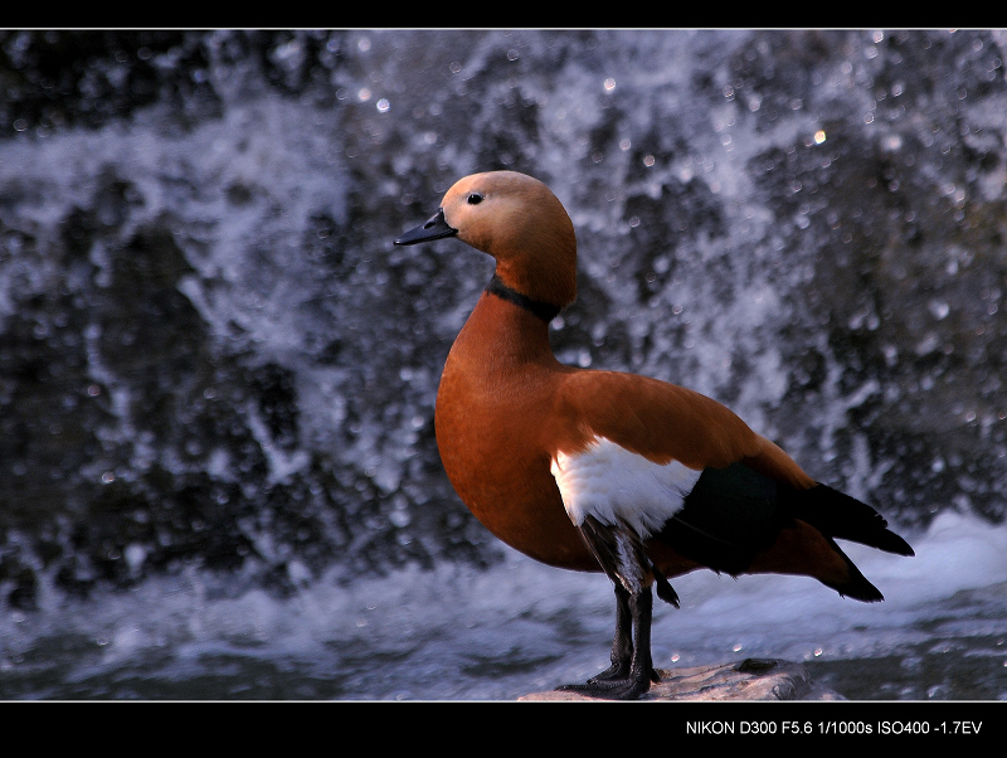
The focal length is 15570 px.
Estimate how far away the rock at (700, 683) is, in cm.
1033.0
